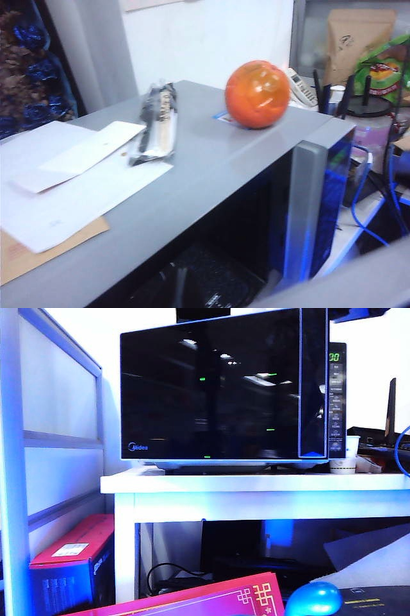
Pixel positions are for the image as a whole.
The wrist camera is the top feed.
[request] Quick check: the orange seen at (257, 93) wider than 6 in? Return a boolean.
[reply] False
